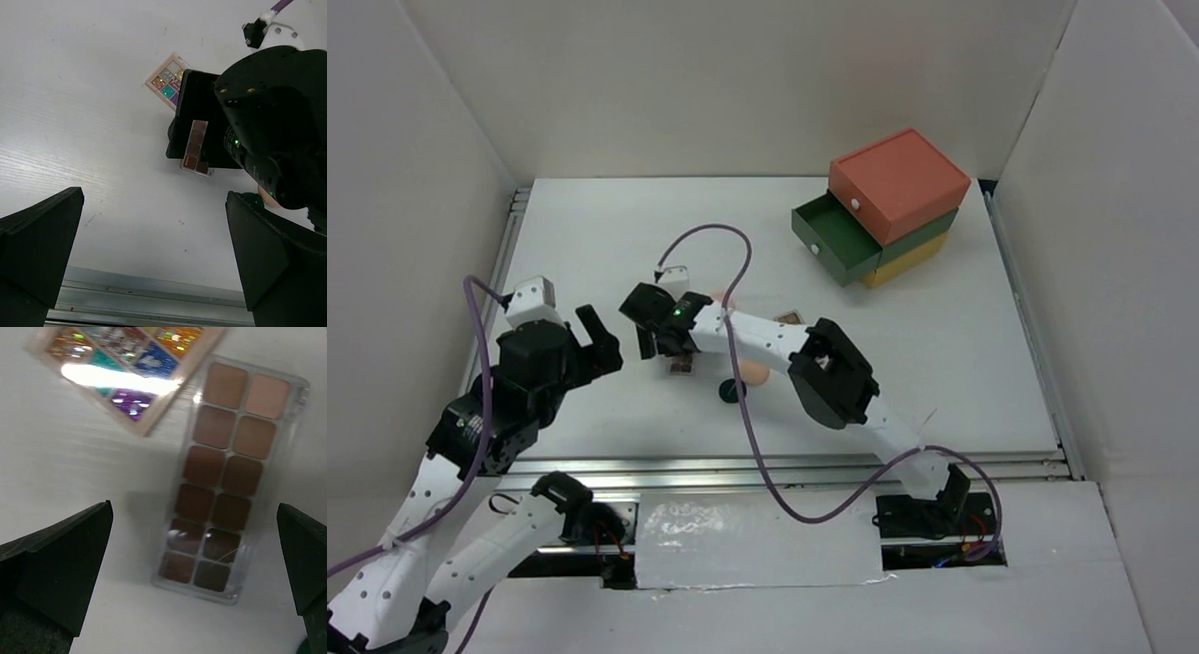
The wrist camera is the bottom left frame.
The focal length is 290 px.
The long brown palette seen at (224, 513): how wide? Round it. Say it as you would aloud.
Five centimetres
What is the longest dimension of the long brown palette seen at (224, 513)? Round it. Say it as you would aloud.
Fourteen centimetres
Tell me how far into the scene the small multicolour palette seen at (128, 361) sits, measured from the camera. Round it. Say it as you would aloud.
Fifteen centimetres
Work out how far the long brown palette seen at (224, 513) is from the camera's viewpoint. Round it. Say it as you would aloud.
Sixteen centimetres
